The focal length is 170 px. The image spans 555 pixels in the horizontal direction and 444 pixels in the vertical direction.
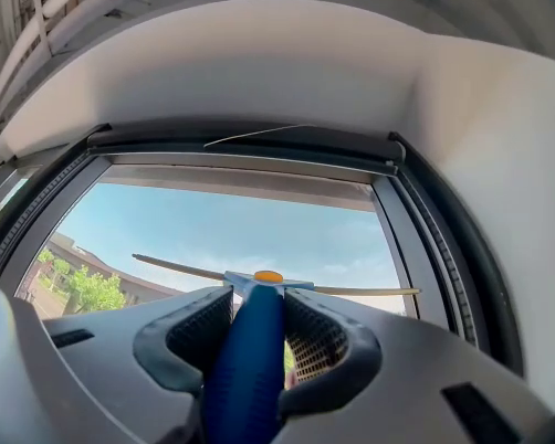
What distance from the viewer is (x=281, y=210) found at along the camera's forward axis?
0.389 m

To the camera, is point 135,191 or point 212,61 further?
point 135,191

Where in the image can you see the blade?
(353, 292)

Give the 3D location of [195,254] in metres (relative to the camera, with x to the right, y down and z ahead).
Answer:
(-0.171, 0.071, 0.323)

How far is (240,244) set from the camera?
1.120ft

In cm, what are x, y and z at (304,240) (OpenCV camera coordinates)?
(5.7, 3.9, 35.0)

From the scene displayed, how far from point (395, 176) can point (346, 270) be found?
20.4 centimetres

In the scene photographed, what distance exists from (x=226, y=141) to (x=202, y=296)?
28.1 centimetres

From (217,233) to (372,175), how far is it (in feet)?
1.213

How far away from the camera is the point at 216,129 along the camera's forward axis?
280mm

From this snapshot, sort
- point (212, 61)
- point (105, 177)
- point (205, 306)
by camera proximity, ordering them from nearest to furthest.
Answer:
1. point (205, 306)
2. point (212, 61)
3. point (105, 177)

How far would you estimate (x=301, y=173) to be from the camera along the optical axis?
0.368 meters

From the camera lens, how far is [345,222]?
36.8 centimetres

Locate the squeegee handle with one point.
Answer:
(248, 365)

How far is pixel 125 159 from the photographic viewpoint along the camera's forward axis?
0.343 metres

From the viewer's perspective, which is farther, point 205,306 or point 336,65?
point 336,65

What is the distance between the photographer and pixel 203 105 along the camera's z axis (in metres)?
0.301

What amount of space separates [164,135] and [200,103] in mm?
113

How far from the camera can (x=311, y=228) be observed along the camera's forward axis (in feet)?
1.201
